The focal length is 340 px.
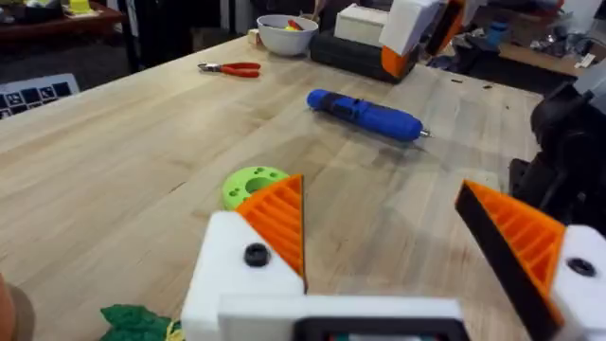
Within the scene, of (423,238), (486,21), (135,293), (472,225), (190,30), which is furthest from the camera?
(190,30)

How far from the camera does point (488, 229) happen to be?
16.9cm

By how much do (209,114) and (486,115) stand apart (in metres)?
0.544

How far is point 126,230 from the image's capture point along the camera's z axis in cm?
36.4

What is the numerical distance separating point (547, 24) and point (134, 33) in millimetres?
2684

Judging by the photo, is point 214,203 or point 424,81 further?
point 424,81

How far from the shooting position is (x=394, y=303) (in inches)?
4.01

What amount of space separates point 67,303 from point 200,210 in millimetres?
150

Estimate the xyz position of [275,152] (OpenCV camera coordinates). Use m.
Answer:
(-0.037, -0.031, 0.511)

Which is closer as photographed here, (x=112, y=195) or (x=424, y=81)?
(x=112, y=195)

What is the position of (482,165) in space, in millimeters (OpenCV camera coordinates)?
(287, -14, 543)

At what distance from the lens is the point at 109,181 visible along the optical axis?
1.392ft

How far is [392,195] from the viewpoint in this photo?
45.8 centimetres

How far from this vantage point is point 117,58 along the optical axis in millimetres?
3195

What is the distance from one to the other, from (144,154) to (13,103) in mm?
1169

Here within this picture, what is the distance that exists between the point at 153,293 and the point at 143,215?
4.18 inches

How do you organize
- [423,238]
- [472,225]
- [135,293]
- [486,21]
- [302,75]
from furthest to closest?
[486,21], [302,75], [423,238], [135,293], [472,225]

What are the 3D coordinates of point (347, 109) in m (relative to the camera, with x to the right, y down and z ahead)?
(0.080, -0.110, 0.589)

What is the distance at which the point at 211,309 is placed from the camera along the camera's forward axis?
0.366ft

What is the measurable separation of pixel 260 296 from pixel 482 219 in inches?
4.88

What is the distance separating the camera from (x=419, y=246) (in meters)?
0.388

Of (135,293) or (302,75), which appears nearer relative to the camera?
(135,293)

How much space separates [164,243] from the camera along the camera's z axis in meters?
0.355
